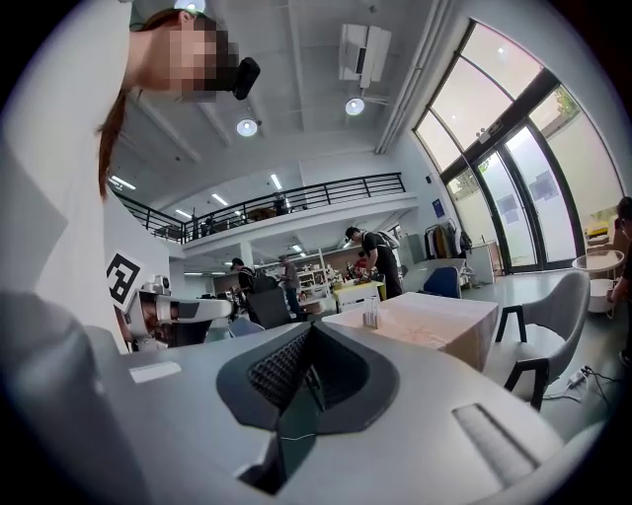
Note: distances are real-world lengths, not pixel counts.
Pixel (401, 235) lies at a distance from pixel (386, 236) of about 372cm.
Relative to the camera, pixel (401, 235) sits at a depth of 527cm.
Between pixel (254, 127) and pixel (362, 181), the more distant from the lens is pixel (362, 181).
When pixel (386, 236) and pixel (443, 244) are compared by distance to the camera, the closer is pixel (386, 236).
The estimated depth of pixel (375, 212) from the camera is 403cm.
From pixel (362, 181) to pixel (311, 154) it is 200cm.
